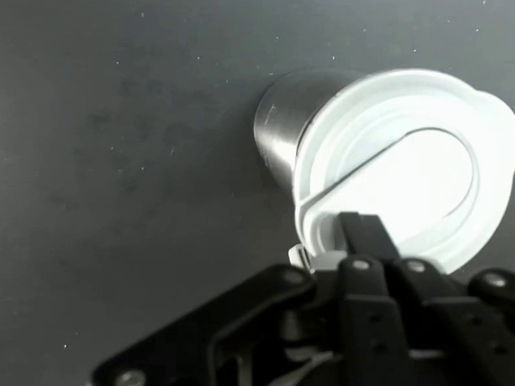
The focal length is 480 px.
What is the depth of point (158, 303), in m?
0.444
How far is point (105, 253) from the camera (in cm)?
42.7
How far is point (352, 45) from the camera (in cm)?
40.4
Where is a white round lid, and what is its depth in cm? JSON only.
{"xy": [411, 146], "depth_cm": 17.8}
